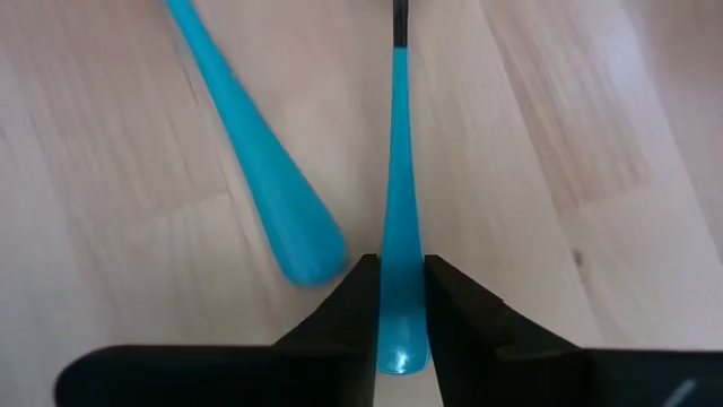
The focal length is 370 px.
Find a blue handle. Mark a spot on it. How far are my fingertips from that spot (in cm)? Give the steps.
Where the fingertips would meet: pixel (398, 271), depth ≈ 11.0 cm
Blue handle: pixel (402, 352), depth ≈ 9.5 cm
Ahead = object depth − fingertip depth = 9.5 − 11.0 = -1.5 cm
Right of the fingertips ≈ 0.0 cm
Down from the fingertips ≈ 1.9 cm
Total distance = √(ahead² + right² + down²) = √((-1.5)² + 0.0² + 1.9²) = 2.4 cm
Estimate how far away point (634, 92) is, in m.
0.101
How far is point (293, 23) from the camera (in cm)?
9.0
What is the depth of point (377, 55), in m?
0.092
